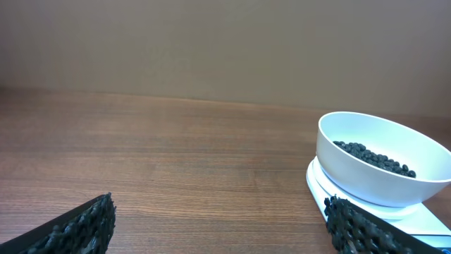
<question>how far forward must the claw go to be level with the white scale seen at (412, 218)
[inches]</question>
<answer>5.6</answer>
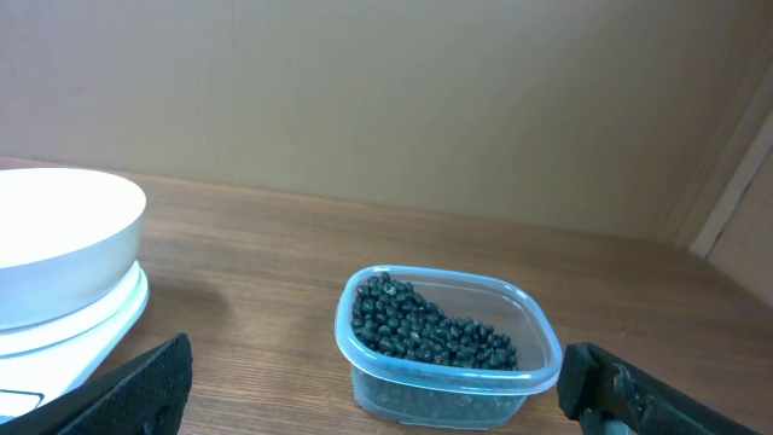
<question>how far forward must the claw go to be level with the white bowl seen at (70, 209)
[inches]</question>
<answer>10.0</answer>
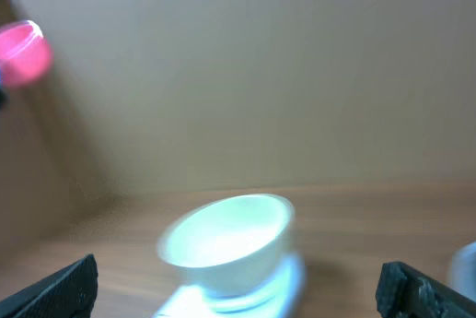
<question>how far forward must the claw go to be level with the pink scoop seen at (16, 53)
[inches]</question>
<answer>9.3</answer>
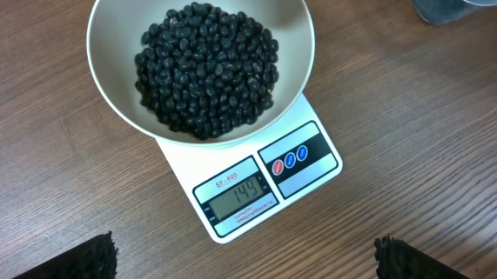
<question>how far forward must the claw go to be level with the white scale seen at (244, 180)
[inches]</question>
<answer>6.5</answer>
